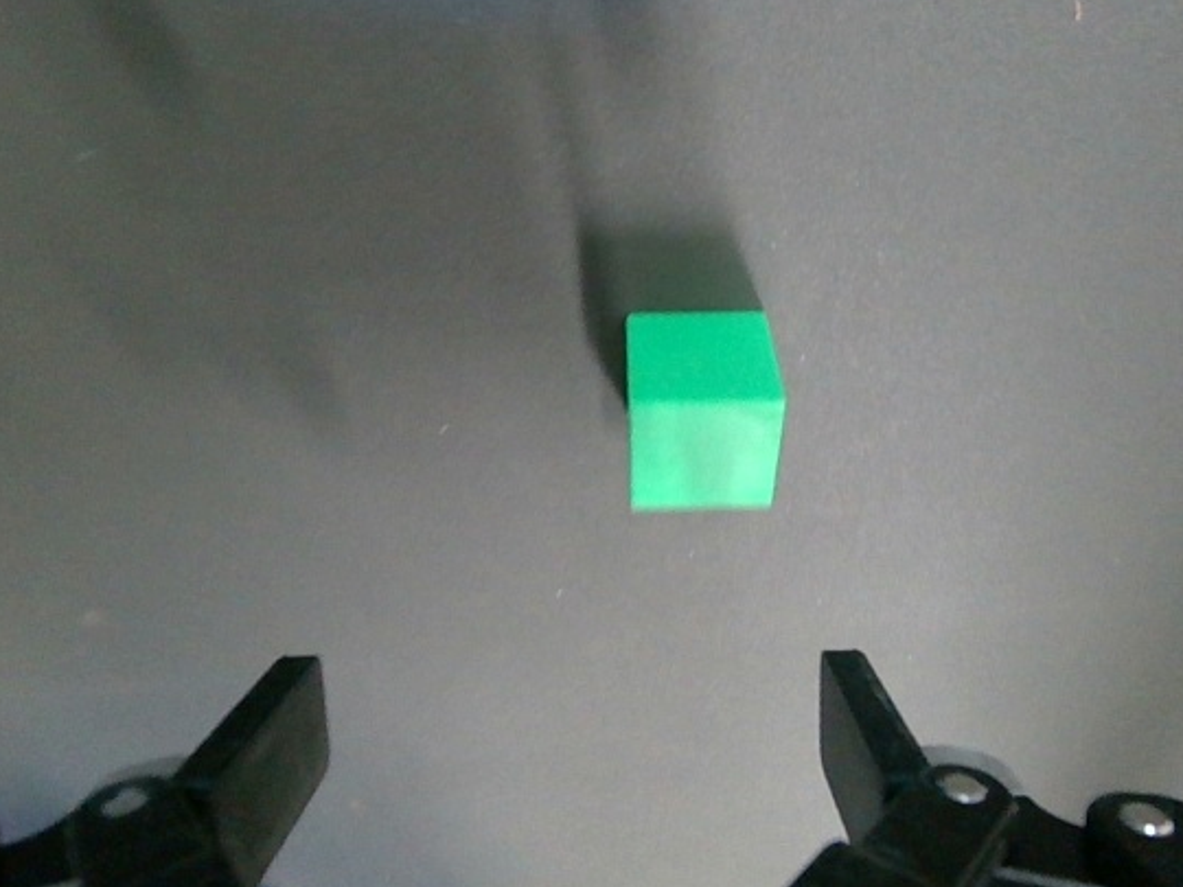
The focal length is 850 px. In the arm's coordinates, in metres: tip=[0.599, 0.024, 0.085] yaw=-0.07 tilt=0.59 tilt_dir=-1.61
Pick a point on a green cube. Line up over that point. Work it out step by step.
Green cube: at (697, 408)
Going straight down, the gripper lands at: (582, 410)
Error right in the picture ~ 0.028 m
Error up in the picture ~ 0.028 m
Picture right, in the arm's axes = (cos(yaw), sin(yaw)) = (cos(-0.07), sin(-0.07)) = (0.998, -0.070)
Picture up, in the arm's axes = (-sin(yaw), cos(yaw)) = (0.070, 0.998)
Move = error right * picture right + error up * picture up = 0.028 * (0.998, -0.070) + 0.028 * (0.070, 0.998) = (0.030, 0.026) m
Target = tip + move = (0.599, 0.024) + (0.030, 0.026) = (0.629, 0.050) m
Length of the move = sqrt(0.030**2 + 0.026**2) = 0.040 m
Lined up already (within 0.02 m)? 0.040 >= 0.02, so no
